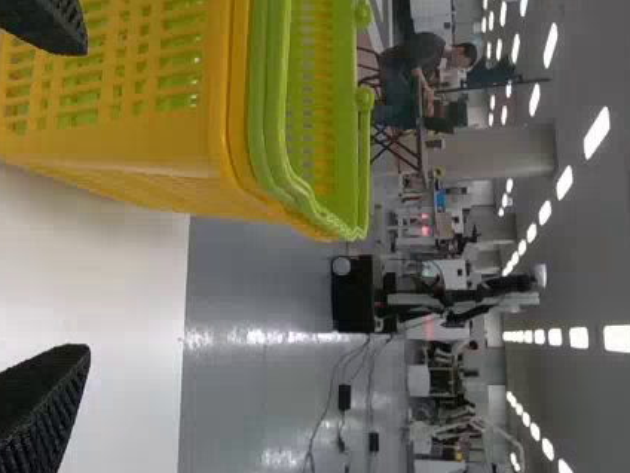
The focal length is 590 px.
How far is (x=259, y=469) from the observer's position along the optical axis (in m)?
2.909

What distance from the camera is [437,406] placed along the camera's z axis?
8.367 meters

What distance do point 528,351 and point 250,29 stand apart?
341.39 inches

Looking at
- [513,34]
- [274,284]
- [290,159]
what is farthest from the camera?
[513,34]

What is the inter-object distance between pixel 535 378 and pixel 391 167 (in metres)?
3.846

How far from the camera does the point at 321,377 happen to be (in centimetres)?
421.1

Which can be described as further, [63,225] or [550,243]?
[550,243]

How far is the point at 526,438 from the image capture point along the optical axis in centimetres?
816.6

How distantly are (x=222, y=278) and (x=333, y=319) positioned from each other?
7.039ft

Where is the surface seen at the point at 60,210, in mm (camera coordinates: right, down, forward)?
(-191, -20, 440)

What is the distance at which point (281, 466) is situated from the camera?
324.7 centimetres

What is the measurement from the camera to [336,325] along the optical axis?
4.538 meters

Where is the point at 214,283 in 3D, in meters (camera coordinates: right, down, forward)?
(-0.416, 0.192, 2.459)

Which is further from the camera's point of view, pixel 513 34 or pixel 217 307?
pixel 513 34

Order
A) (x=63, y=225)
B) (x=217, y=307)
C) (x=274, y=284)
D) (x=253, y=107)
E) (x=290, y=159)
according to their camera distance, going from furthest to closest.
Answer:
(x=274, y=284), (x=217, y=307), (x=290, y=159), (x=63, y=225), (x=253, y=107)

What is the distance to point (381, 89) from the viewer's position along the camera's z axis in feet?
16.132

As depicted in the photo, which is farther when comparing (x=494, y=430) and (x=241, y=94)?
(x=494, y=430)

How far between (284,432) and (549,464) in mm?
6247

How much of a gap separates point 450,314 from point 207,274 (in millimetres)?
2847

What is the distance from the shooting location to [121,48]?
32.7 cm

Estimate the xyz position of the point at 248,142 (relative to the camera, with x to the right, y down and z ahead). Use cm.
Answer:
(-3.2, -4.6, 28.2)

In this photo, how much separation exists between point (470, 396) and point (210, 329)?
21.948ft

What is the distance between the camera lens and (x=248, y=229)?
287.7cm
